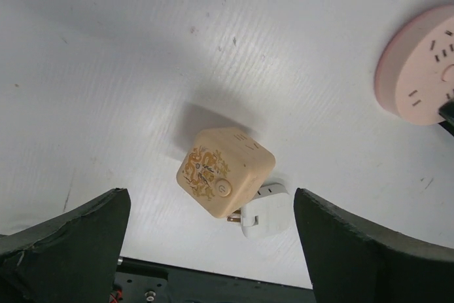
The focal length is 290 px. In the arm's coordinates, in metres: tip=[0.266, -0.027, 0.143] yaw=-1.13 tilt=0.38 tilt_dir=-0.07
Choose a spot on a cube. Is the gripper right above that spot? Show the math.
Cube: pixel (224, 171)
Where the gripper would land: (184, 107)
Gap right in the picture ≈ 0.023 m
Gap up in the picture ≈ -0.027 m
Picture right, in the arm's axes = (cos(yaw), sin(yaw)) = (cos(-1.13), sin(-1.13)) = (0.427, -0.904)
Picture up, in the arm's axes = (-sin(yaw), cos(yaw)) = (0.904, 0.427)
Move = gap right × picture right + gap up × picture up = 0.023 × (0.427, -0.904) + (-0.027) × (0.904, 0.427) = (-0.015, -0.032) m
Goal = tip + move = (0.266, -0.027) + (-0.015, -0.032) = (0.251, -0.059) m
Length of the move = √((-0.015)² + (-0.032)²) = 0.035 m
Lined up (within 0.02 m)? 0.035 ≥ 0.02, so no
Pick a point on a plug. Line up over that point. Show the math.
Plug: pixel (265, 212)
Where the gripper would land: (184, 107)
Gap right in the picture ≈ 0.082 m
Gap up in the picture ≈ -0.121 m
Picture right, in the arm's axes = (cos(yaw), sin(yaw)) = (cos(-1.13), sin(-1.13)) = (0.427, -0.904)
Picture up, in the arm's axes = (-sin(yaw), cos(yaw)) = (0.904, 0.427)
Move = gap right × picture right + gap up × picture up = 0.082 × (0.427, -0.904) + (-0.121) × (0.904, 0.427) = (-0.074, -0.126) m
Goal = tip + move = (0.266, -0.027) + (-0.074, -0.126) = (0.192, -0.153) m
Length of the move = √((-0.074)² + (-0.126)²) = 0.146 m
Lined up to begin with (within 0.02 m)? 0.146 ≥ 0.02, so no
